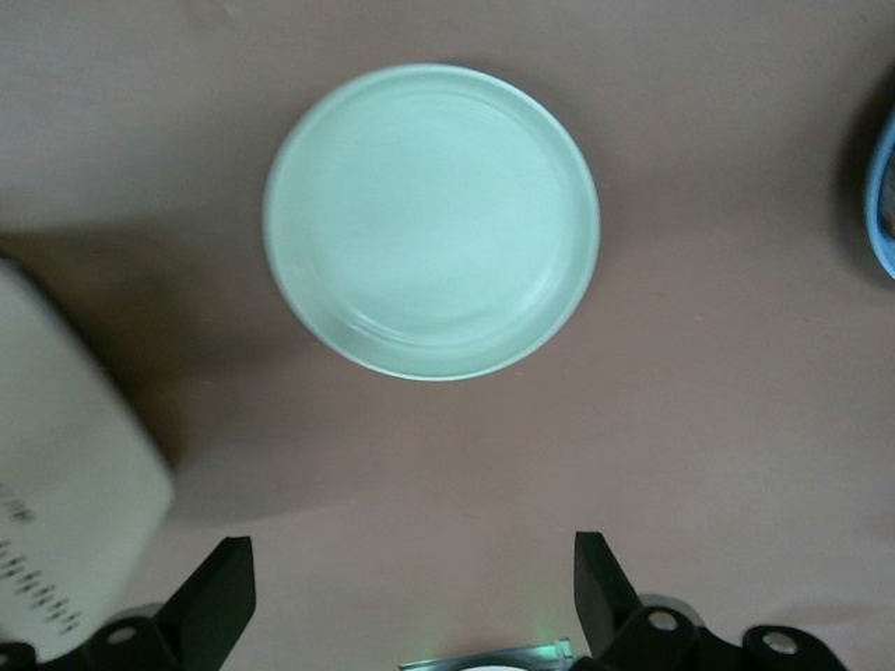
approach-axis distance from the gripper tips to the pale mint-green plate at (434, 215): 18.6 centimetres.
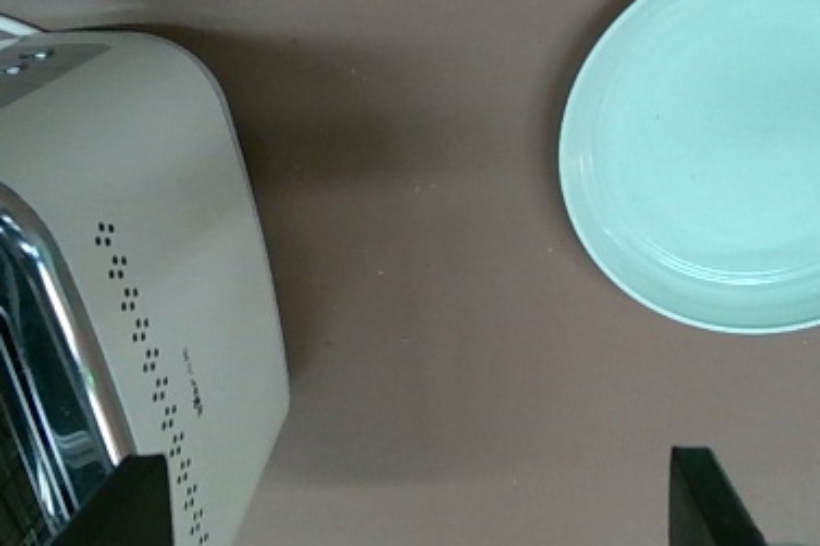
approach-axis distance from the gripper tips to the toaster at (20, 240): 9.6 centimetres.
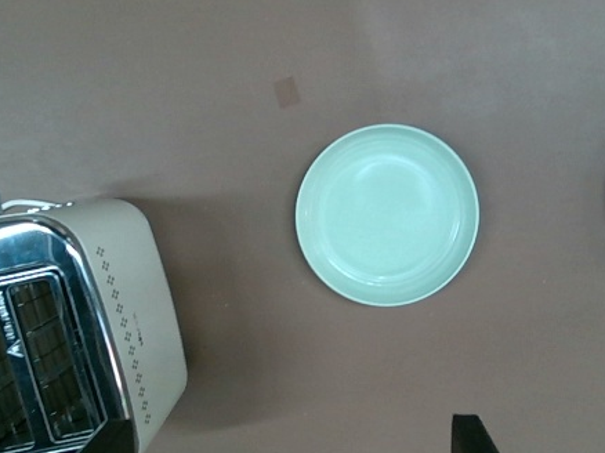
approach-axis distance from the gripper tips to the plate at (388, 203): 43.7 centimetres.
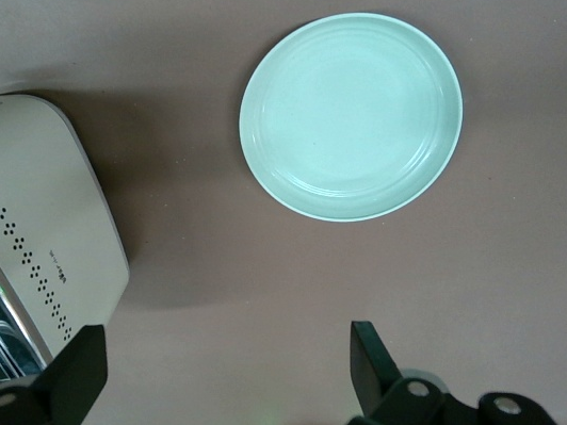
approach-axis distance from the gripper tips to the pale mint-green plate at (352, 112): 23.1 centimetres.
